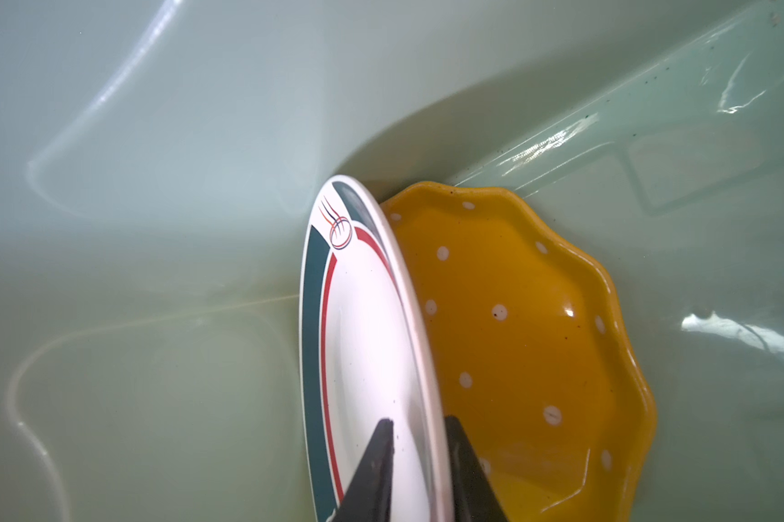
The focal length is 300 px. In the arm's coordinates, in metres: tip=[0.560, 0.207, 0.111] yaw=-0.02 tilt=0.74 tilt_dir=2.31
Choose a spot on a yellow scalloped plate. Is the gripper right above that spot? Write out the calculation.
Yellow scalloped plate: at (543, 386)
Going straight down, the gripper lands at: (487, 371)
Gap right in the picture: about 0.026 m
Gap up in the picture: about -0.003 m
Picture right, in the arm's axes = (cos(yaw), sin(yaw)) = (cos(-0.02), sin(-0.02)) = (1.000, -0.020)
Picture up, in the arm's axes = (-sin(yaw), cos(yaw)) = (0.020, 1.000)
Move = gap right * picture right + gap up * picture up = 0.026 * (1.000, -0.020) + (-0.003) * (0.020, 1.000) = (0.026, -0.004) m
Target = tip + move = (0.560, 0.207) + (0.026, -0.004) = (0.586, 0.203) m
Length of the move = sqrt(0.026^2 + (-0.004)^2) = 0.026 m
Lined up (within 0.02 m)? 0.026 >= 0.02, so no
